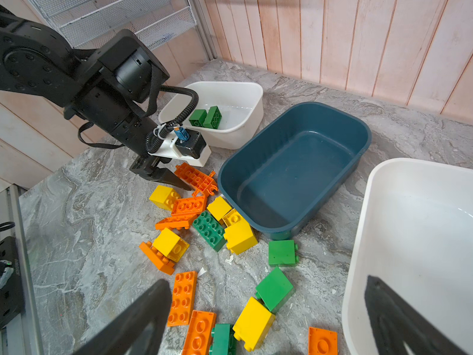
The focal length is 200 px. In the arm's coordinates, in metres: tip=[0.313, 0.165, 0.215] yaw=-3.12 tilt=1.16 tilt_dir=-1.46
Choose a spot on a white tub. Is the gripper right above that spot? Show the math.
White tub: pixel (238, 136)
Where the gripper would land: (296, 325)
Offset right in the image: about -0.085 m
Offset up in the image: about 0.297 m
Image right, in the arm's axes = (cos(yaw), sin(yaw)) = (cos(-3.12), sin(-3.12)) = (-1.000, -0.022)
Image up, in the arm's axes = (-sin(yaw), cos(yaw)) = (0.022, -1.000)
Move = offset right * image right + offset up * image up = -0.085 * (-1.000, -0.022) + 0.297 * (0.022, -1.000) = (0.092, -0.295) m
Goal = tip + move = (0.313, 0.165) + (0.092, -0.295) = (0.405, -0.130) m
Distance to move = sqrt(0.092^2 + (-0.295)^2) = 0.309 m
Lined up (within 0.02 m)? 0.309 >= 0.02, so no
